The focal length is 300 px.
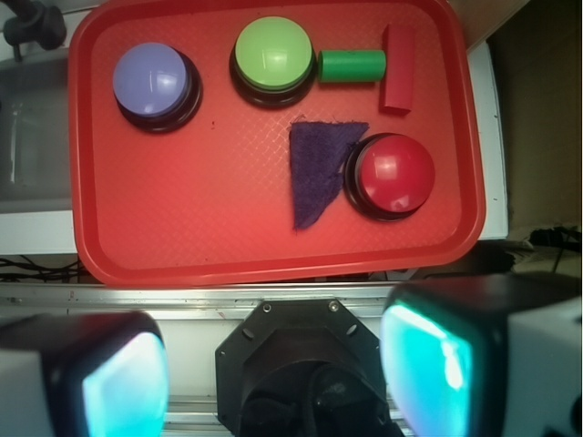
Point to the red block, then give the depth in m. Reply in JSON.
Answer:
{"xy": [398, 55], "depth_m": 0.296}

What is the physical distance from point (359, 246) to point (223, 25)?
27.4cm

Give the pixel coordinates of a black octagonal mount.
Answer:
(301, 364)

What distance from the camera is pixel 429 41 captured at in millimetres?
315

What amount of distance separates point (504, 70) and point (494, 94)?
29mm

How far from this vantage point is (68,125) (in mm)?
298

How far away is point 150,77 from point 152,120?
0.040 meters

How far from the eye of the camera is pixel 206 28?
1.020ft

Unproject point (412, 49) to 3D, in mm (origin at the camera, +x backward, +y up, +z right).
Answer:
(-297, 178, 139)

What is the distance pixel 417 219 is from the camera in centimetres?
30.7

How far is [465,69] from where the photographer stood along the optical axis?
0.982 feet

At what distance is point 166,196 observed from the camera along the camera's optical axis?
304 mm

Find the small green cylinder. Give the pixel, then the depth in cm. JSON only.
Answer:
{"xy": [352, 66], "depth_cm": 28.6}

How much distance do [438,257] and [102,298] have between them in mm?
340

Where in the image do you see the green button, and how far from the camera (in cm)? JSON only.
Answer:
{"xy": [272, 55], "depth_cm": 27.6}

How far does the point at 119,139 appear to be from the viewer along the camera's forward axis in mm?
306

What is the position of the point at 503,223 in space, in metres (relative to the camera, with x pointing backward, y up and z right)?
(-0.311, -0.001, 0.245)

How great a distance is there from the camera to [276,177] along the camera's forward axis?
0.306 meters
